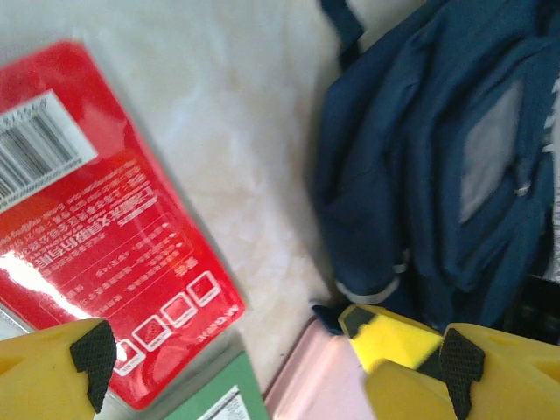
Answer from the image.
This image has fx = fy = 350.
the surface at 202,388 distance to camera	19.6cm
the bag at 437,157 distance to camera	18.6cm
the surface at 46,296 distance to camera	13.8cm
